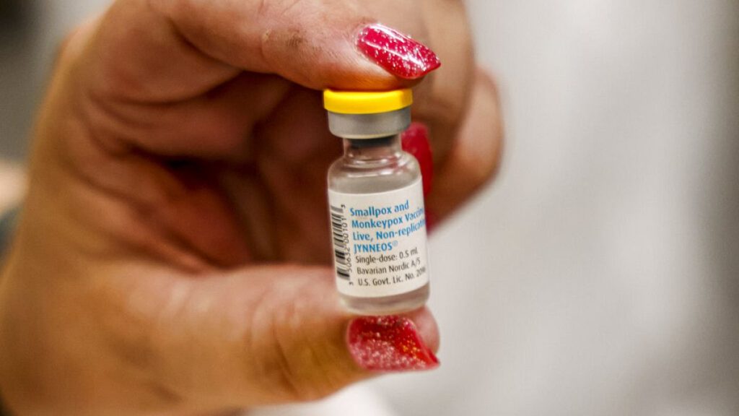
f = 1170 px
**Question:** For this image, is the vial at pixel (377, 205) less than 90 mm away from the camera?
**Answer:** No

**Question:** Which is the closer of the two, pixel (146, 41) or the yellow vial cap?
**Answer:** The yellow vial cap

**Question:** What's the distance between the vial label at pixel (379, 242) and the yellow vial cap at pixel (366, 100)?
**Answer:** 23 mm

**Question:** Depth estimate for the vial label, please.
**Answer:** 188 mm

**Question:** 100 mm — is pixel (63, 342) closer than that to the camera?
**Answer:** No

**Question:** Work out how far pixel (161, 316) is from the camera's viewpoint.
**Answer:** 237 mm

